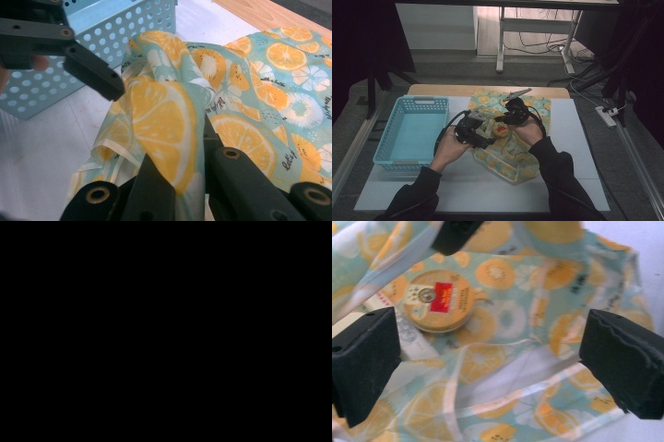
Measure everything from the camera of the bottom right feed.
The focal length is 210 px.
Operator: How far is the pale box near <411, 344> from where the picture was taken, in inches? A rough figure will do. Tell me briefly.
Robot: About 8 inches.
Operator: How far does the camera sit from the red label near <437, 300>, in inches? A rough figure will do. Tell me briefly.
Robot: Somewhere near 8 inches.
